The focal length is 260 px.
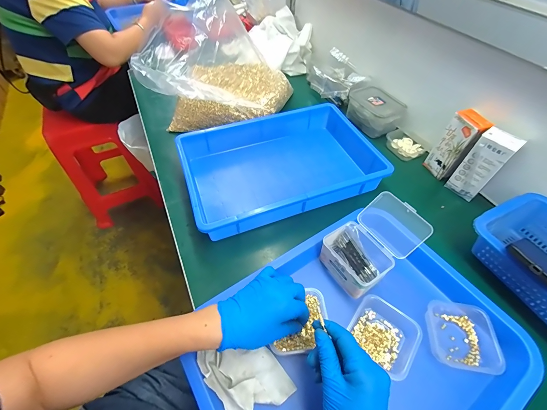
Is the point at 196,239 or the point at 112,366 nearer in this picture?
the point at 112,366

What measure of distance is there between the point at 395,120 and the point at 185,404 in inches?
27.92

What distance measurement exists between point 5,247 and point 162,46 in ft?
4.827

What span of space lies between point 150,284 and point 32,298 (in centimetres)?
53.7

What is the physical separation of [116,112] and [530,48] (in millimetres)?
2156

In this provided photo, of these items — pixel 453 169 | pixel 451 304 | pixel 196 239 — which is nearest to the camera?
pixel 451 304

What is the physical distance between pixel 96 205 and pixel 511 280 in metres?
1.514

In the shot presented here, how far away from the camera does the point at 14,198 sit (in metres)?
1.530

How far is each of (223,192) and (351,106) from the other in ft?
1.289

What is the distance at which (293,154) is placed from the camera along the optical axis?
579 millimetres

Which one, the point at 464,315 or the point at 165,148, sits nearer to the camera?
the point at 464,315

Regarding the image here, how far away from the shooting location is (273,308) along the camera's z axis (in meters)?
0.298

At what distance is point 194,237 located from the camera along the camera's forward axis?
0.462 m

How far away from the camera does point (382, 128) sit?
613 mm

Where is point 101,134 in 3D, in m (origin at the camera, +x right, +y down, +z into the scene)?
(-0.739, -0.301, 1.111)

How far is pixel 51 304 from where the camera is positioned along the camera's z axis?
3.988ft

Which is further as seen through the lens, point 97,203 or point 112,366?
point 97,203

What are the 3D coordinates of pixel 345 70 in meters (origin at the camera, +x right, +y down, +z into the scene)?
(0.198, -0.372, 0.716)

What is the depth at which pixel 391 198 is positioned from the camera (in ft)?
1.328

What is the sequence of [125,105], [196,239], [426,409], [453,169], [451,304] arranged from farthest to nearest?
[125,105], [453,169], [196,239], [451,304], [426,409]

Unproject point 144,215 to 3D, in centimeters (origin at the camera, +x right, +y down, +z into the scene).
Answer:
(-69.2, 5.8, 138.8)

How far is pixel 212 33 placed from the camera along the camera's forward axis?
1.570ft

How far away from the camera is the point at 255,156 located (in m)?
0.584
